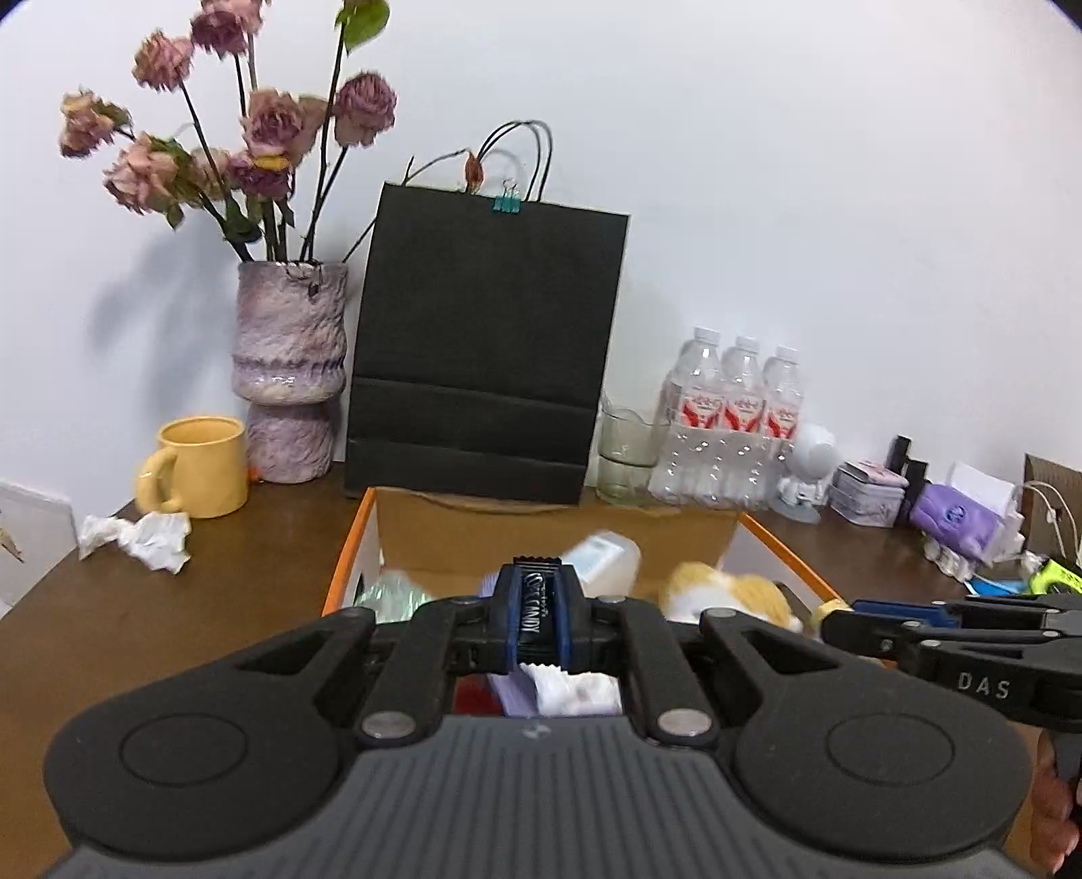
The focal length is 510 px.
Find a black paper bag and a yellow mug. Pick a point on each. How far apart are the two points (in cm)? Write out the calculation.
Black paper bag: pixel (486, 312), depth ≈ 48.0 cm
Yellow mug: pixel (197, 471), depth ≈ 38.8 cm
Difference across the image ≈ 30.5 cm
Depth difference = 48.0 - 38.8 = 9.2 cm
Total distance = √(difference across the image² + depth difference²) = √(30.5² + 9.2²) = 31.9 cm
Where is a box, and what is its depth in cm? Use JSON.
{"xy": [445, 541], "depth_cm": 39.7}
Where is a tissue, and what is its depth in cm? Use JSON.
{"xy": [155, 538], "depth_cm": 32.9}
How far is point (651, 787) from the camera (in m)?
0.047
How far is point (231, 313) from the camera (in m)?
0.543
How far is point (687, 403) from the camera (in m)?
0.590
